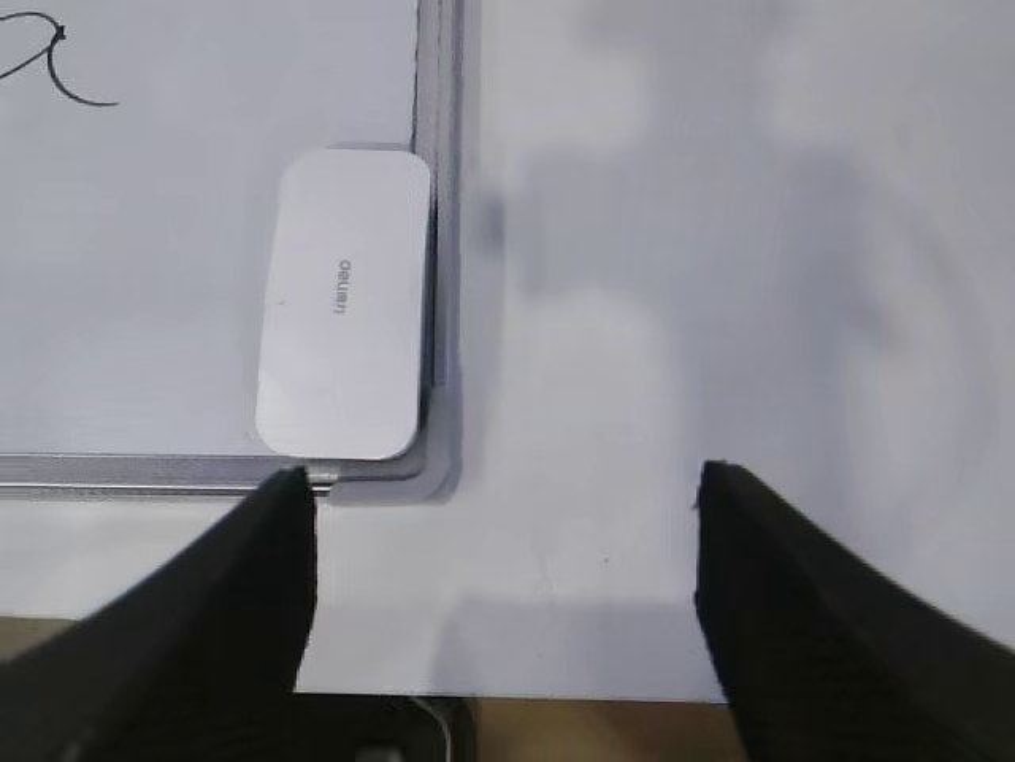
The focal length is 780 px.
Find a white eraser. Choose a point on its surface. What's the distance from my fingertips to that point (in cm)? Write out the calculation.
Where the fingertips would meet: at (503, 515), depth ≈ 12.1 cm
White eraser: at (346, 278), depth ≈ 30.5 cm
Ahead = object depth - fingertip depth = 30.5 - 12.1 = 18.4 cm
Right of the fingertips ≈ -6.3 cm
Down from the fingertips ≈ -5.4 cm
Straight-line distance = sqrt(ahead^2 + right^2 + down^2) = sqrt(18.4^2 + (-6.3)^2 + (-5.4)^2) = 20.2 cm
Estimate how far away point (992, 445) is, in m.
0.335
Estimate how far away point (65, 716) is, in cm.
6.1
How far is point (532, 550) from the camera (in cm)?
32.0
